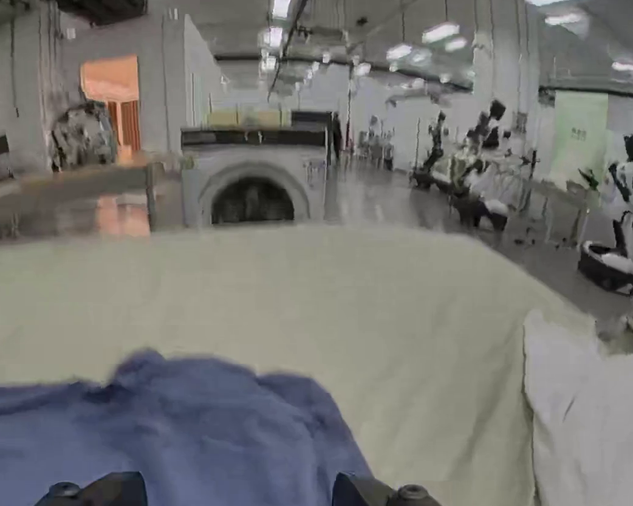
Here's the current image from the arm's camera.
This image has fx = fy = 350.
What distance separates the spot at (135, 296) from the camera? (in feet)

1.6 feet

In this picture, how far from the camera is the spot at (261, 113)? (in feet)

23.7 feet

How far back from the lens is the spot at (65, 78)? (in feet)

15.8 feet

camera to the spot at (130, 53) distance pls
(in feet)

16.4 feet

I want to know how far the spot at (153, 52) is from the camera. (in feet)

16.7 feet

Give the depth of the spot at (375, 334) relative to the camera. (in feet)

1.5 feet

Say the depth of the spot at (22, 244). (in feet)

2.4 feet

